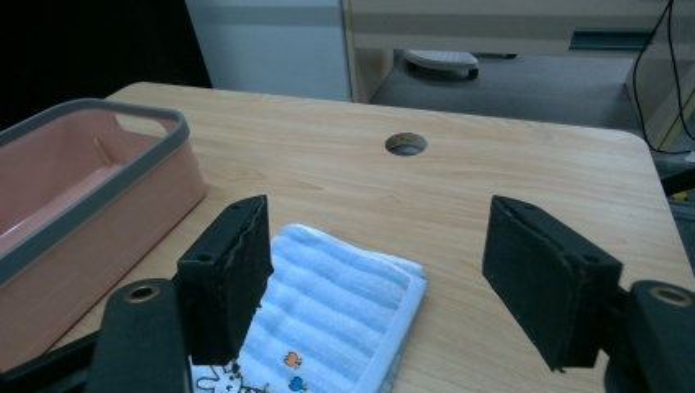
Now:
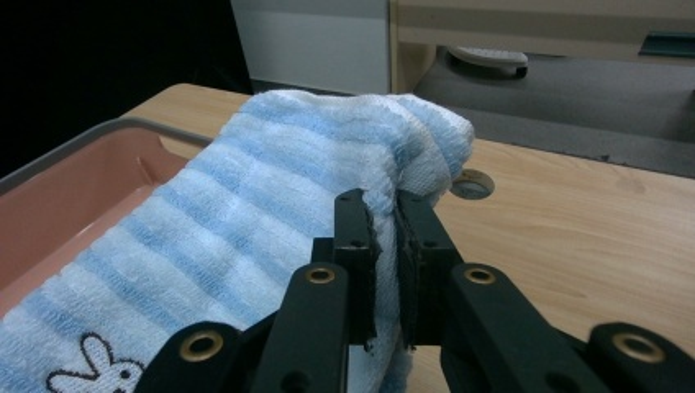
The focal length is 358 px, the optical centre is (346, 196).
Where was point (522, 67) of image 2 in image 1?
[473, 69]
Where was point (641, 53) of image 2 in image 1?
[571, 47]
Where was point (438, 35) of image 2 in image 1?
[391, 39]
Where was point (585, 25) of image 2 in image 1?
[521, 24]
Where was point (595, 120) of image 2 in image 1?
[542, 113]
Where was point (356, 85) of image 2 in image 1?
[317, 92]
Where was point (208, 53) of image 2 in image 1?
[170, 66]
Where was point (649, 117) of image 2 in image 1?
[588, 107]
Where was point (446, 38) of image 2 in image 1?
[399, 42]
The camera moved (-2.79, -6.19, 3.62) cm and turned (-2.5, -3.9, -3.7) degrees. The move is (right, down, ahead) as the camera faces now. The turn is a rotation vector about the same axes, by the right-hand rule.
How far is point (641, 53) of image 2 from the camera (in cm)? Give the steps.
Match in image 1: (571, 47)
Lens distortion: small
Corrected for the turn = (571, 47) rotated by (2.5, 3.9, 3.7) degrees = (622, 37)
Parallax in x = 622 - 641 = -19 px
Pixels from centre = 622 - 346 = 276 px
Depth = (focal length * move right - pixels from centre * move ahead) / parallax = (358 * (-2.79) - 276 * 3.62) / (-19) = (-998.82 - 999.12) / (-19) = -1997.94 / (-19) = 105.2 cm
